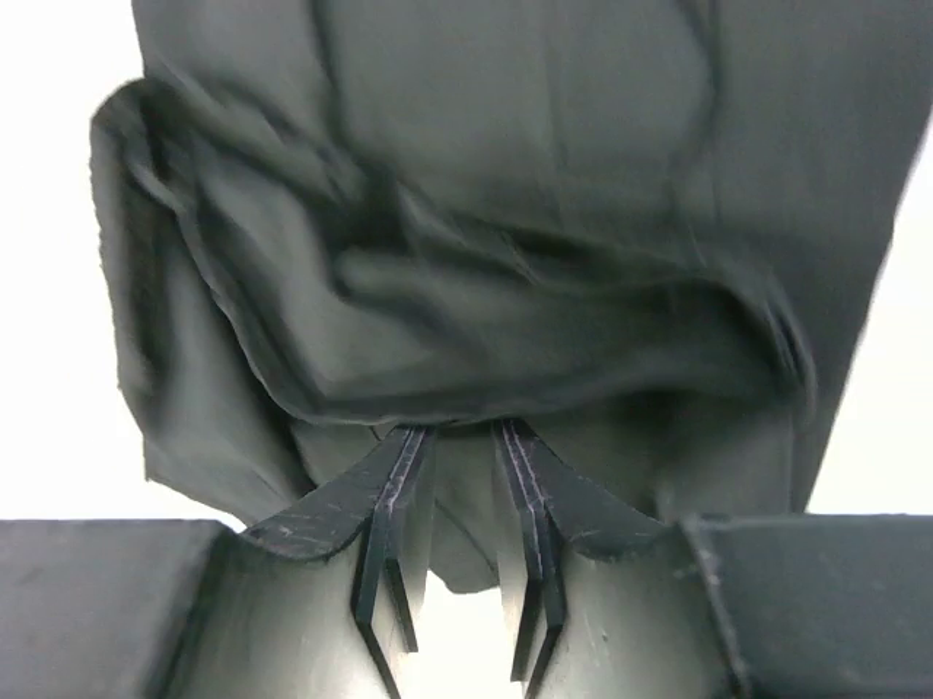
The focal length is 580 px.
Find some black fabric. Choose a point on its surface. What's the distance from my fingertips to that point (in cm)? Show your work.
Where the fingertips would meet: at (452, 419), depth ~ 14.9 cm
Black fabric: at (594, 219), depth ~ 16.4 cm
Forward = object depth - fingertip depth = 16.4 - 14.9 = 1.5 cm
Right of the fingertips ~ 4.0 cm
Down from the fingertips ~ -5.5 cm
Distance = sqrt(forward**2 + right**2 + down**2) = sqrt(1.5**2 + 4.0**2 + (-5.5)**2) = 7.0 cm
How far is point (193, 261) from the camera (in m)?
0.196
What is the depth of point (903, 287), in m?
0.151
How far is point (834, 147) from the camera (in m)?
0.143
